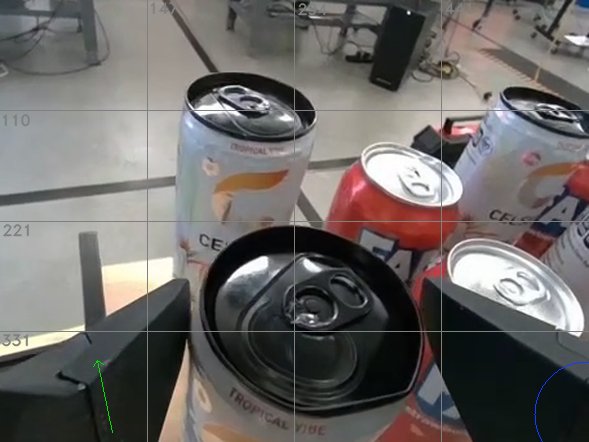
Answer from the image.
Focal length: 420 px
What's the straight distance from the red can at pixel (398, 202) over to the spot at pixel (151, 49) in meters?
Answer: 3.21 m
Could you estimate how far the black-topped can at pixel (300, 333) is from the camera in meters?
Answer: 0.08 m
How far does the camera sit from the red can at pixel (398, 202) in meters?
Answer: 0.21 m
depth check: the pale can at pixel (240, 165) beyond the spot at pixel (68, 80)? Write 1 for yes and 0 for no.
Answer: 0
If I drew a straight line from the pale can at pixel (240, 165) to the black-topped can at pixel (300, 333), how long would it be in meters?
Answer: 0.09 m
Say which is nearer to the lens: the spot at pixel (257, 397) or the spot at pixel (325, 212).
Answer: The spot at pixel (257, 397)
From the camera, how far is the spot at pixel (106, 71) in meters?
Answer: 2.59 m
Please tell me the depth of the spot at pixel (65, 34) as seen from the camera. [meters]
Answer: 2.84 m
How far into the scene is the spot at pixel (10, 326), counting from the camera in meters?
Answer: 1.24 m
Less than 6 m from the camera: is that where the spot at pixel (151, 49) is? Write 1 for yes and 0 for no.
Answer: 1
